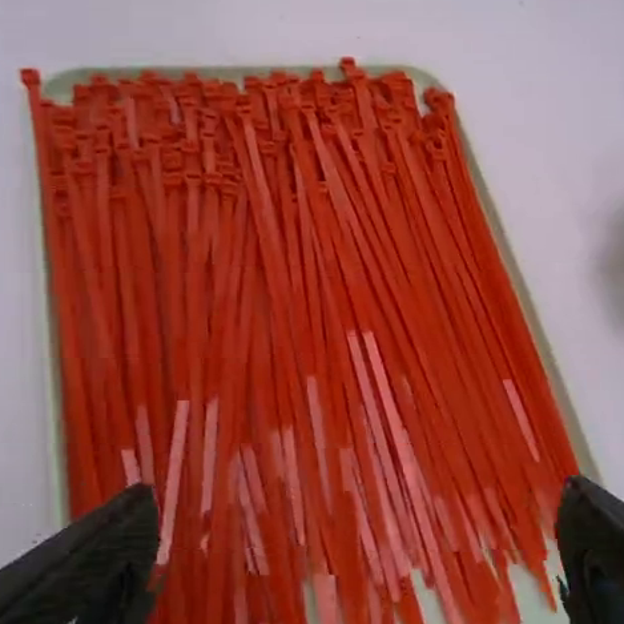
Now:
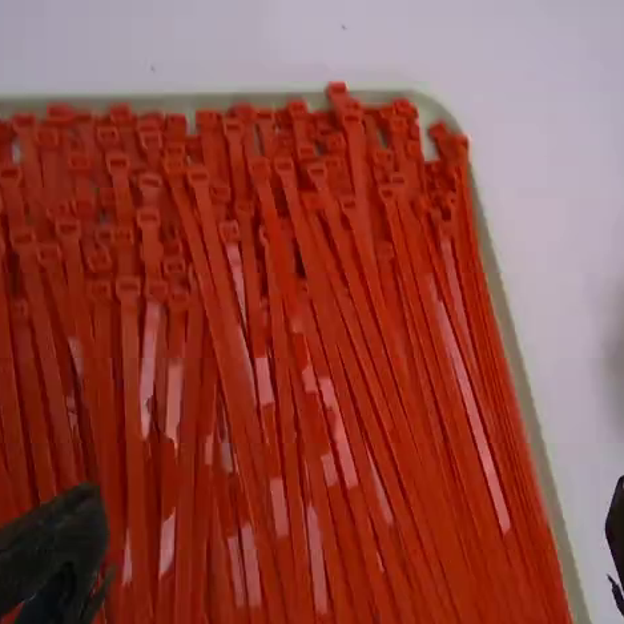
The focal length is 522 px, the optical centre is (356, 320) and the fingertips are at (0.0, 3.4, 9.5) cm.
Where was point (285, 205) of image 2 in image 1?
[309, 132]
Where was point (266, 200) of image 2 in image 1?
[295, 129]
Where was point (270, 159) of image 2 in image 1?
[297, 104]
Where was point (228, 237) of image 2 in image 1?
[265, 150]
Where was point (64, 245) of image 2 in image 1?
[149, 151]
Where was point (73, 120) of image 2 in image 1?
[158, 84]
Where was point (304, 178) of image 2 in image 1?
[322, 116]
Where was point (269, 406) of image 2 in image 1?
[297, 267]
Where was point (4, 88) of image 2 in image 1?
[113, 61]
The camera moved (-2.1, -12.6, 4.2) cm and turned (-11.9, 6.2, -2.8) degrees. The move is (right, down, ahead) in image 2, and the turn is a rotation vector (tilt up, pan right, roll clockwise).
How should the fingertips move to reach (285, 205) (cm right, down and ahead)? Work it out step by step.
Match in image 1: (309, 132)
Lens distortion: small
With the camera's turn undone = (309, 132) rotated by (11.9, -6.2, 2.8) degrees = (256, -11)
Shift in y = -11 − 205 = -216 px
Pixels from centre = -11 − 320 = -331 px
Depth = (focal length × move down − pixels from centre × move ahead) / shift = (522 × (-12.6) − (-331) × 4.2) / (-216) = (-6577.2 − (-1390.2)) / (-216) = -5187 / (-216) = 24.0 cm
Right of the camera = (x − centre x) × depth / focal length = (285 − 356) × 24.0 / 522 = -3.3 cm
Down from the camera = (y − centre y) × depth / focal length = (205 − 320) × 24.0 / 522 = -5.3 cm
From the fingertips = (right, down, depth) − fingertips = (-3.3, -5.3, 24.0) − (0.0, 3.4, 9.5) = (-3.3, -8.7, 14.5) cm
Between the fingers? no
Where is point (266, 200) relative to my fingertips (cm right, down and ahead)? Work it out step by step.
Match in image 1: (295, 129)
Lens distortion: small
With the camera's turn undone = (295, 129) rotated by (11.9, -6.2, 2.8) degrees = (240, -16)
Shift in y = -16 − 200 = -216 px
Pixels from centre = -16 − 320 = -336 px
Depth = (focal length × move down − pixels from centre × move ahead) / shift = (522 × (-12.6) − (-336) × 4.2) / (-216) = (-6577.2 − (-1411.2)) / (-216) = -5166 / (-216) = 23.9 cm
Right of the camera = (x − centre x) × depth / focal length = (266 − 356) × 23.9 / 522 = -4.1 cm
Down from the camera = (y − centre y) × depth / focal length = (200 − 320) × 23.9 / 522 = -5.5 cm
From the fingertips = (right, down, depth) − fingertips = (-4.1, -5.5, 23.9) − (0.0, 3.4, 9.5) = (-4.1, -8.9, 14.4) cm
Between the fingers? no
